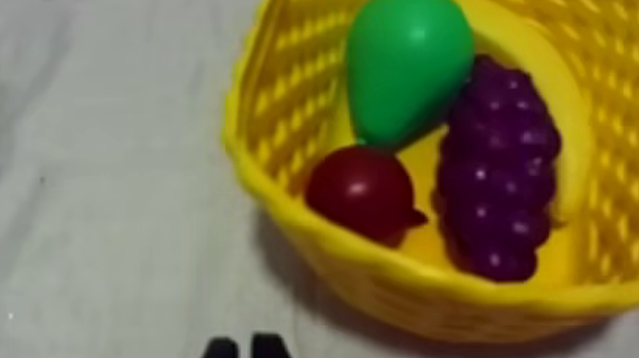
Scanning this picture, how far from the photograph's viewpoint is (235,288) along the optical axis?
0.270m

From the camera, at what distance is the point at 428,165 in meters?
0.296

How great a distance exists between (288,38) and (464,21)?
0.091m

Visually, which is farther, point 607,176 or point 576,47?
point 576,47

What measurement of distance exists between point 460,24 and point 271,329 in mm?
165

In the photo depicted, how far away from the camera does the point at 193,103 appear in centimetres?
32.1

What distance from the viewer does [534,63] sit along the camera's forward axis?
294 mm

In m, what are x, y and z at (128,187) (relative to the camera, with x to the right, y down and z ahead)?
(-0.097, 0.004, 0.296)

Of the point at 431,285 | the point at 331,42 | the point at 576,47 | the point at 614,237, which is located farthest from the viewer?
the point at 576,47

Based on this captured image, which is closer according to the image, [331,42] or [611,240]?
[611,240]

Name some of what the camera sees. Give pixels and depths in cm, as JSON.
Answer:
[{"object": "small red fruit", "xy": [361, 189], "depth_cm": 24.9}, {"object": "green pear", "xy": [405, 59], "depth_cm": 27.0}, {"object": "basket", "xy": [459, 301], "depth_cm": 16.2}, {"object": "grapes", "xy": [498, 168], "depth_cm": 24.1}]

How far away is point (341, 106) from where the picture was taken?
0.291 meters

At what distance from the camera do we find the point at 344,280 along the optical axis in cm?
19.9

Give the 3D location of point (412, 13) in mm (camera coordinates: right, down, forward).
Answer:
(43, -76, 267)

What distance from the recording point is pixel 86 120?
31.7 cm

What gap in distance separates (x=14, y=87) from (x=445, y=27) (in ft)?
0.818

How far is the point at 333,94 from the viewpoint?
0.285 m

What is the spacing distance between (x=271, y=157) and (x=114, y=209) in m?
0.104
